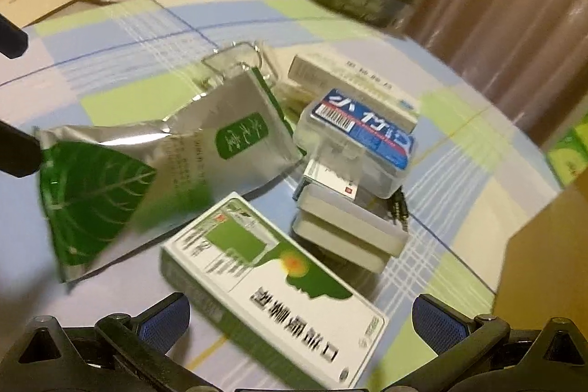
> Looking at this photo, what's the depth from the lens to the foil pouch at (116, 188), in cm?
The depth is 15.5 cm.
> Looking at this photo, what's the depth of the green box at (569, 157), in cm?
The depth is 47.4 cm.
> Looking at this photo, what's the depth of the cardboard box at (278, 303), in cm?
The depth is 15.7 cm.
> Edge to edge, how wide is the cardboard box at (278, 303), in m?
Looks like 0.059 m.
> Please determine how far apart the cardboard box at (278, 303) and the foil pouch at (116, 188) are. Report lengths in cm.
They're about 9.9 cm apart.
